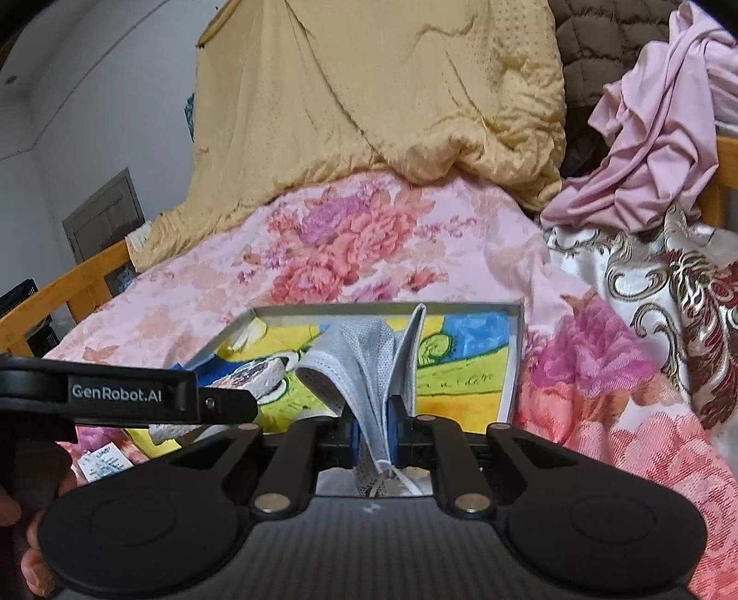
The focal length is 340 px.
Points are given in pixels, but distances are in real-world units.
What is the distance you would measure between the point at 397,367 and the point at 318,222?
538mm

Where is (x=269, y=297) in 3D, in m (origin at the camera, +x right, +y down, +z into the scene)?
(-0.160, -0.035, 0.511)

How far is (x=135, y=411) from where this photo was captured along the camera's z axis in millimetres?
105

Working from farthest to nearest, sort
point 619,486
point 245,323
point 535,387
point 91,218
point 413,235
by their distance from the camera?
point 91,218
point 413,235
point 245,323
point 535,387
point 619,486

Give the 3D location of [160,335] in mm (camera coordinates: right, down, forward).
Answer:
(-328, 23, 456)

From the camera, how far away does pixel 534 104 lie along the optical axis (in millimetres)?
457

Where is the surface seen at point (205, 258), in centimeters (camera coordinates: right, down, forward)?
(-34.3, -12.7, 63.5)

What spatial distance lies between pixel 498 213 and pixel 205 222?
695mm

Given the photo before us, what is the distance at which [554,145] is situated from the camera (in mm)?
483

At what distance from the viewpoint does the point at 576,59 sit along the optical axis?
1.265 feet

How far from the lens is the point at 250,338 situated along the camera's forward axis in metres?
0.43

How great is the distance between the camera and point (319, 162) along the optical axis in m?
0.68

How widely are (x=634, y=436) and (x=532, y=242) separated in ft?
0.93

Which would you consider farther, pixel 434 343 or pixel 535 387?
pixel 434 343

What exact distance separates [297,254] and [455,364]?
38.9 cm

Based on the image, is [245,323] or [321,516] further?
[245,323]

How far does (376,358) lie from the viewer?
0.14m

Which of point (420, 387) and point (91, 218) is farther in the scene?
point (91, 218)

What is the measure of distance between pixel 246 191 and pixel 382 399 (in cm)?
78.5

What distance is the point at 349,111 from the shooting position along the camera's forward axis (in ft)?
2.34

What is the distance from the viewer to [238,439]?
0.08 metres

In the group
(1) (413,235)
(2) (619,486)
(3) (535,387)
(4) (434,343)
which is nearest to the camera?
(2) (619,486)

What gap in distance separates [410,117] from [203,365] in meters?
0.62
